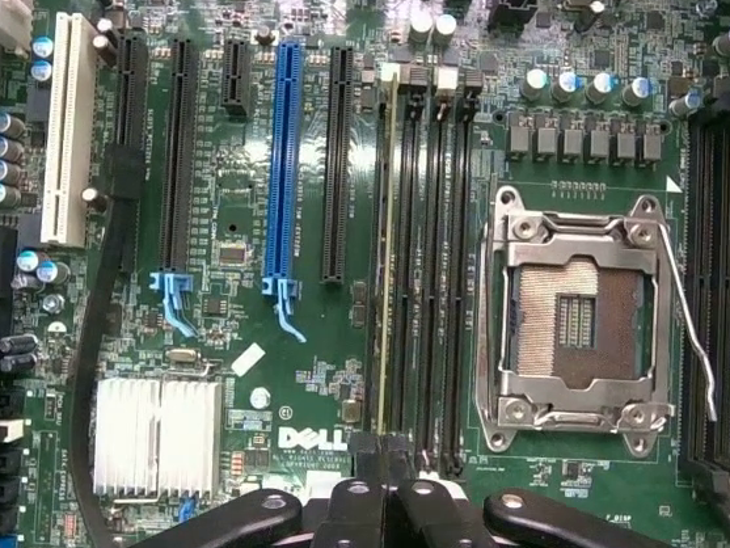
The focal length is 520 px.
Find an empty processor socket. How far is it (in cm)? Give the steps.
Pixel: (576, 319)
Edge pixels: (573, 430), (581, 214)
Size in the image = √((581 − 573)² + (430 − 214)²) = 216 px
Physical size ≈ 8.3 cm
Depth = focal length × physical size / size in the image = 520 × 8.3 / 216 = 20.0 cm
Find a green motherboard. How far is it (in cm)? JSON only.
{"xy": [292, 407], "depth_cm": 20.0}
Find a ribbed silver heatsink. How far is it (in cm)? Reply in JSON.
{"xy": [156, 434], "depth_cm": 19.0}
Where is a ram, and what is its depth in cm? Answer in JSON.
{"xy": [389, 262], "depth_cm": 19.8}
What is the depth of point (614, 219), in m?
0.199
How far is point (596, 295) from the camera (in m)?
0.199
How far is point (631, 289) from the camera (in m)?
0.199
